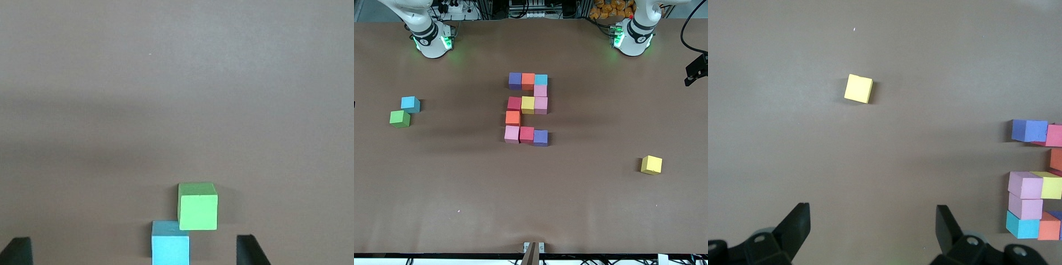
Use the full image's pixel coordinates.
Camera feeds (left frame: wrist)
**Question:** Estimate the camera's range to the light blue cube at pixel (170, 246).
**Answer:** It's about 56.6 centimeters away.

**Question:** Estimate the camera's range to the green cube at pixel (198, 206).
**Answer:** It's about 55.4 centimeters away.

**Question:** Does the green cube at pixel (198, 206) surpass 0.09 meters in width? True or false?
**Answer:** false

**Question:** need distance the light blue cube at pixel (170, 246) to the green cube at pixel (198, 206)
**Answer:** My estimate is 8.3 centimeters.

